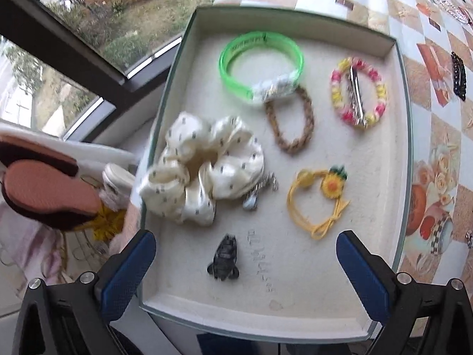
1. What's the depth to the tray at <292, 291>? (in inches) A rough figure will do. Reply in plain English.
The distance between the lens and the tray at <292, 291> is 7 inches.
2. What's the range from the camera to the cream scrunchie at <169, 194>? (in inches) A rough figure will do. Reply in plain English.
The camera sees the cream scrunchie at <169, 194> at a depth of 6 inches.
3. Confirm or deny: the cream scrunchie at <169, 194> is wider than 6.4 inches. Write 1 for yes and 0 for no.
0
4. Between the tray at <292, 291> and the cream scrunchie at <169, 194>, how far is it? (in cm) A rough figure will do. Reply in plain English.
distance from the cream scrunchie at <169, 194> to the tray at <292, 291> is roughly 13 centimetres
